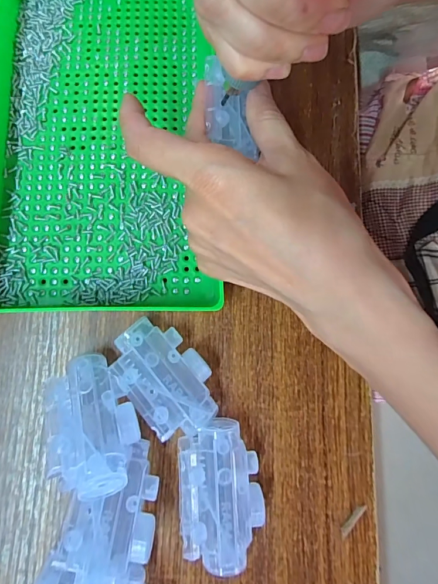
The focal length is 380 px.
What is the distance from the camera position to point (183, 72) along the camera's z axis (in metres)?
0.25

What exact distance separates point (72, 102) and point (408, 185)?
29.7cm

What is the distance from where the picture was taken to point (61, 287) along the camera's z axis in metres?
0.24

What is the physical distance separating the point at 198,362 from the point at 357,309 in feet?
0.34

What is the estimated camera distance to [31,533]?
243 millimetres

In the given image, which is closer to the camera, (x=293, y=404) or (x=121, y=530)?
(x=121, y=530)

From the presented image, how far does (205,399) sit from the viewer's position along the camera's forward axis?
23.7 cm

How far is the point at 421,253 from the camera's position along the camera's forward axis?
0.35 m

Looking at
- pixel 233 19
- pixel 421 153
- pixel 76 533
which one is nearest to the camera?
pixel 233 19

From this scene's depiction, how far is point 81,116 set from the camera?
24.3 cm

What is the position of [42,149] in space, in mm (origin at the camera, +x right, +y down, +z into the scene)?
(-122, -98, 240)

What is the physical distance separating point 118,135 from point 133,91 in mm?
36

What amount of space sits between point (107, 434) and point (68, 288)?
8.9 cm

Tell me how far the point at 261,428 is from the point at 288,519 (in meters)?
0.05

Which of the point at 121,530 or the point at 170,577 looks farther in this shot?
the point at 170,577

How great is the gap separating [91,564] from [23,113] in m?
0.27

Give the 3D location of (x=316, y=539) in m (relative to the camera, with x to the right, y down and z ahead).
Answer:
(0.055, 0.138, 0.257)

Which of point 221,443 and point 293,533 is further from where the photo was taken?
point 293,533

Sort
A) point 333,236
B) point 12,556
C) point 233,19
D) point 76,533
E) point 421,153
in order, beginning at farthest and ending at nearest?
point 421,153 > point 12,556 > point 76,533 > point 333,236 > point 233,19

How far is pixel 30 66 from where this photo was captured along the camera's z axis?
9.35 inches

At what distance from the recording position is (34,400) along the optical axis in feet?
0.81

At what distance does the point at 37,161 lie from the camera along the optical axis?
0.784ft

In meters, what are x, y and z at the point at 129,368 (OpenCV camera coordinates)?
(-0.053, 0.041, 0.228)
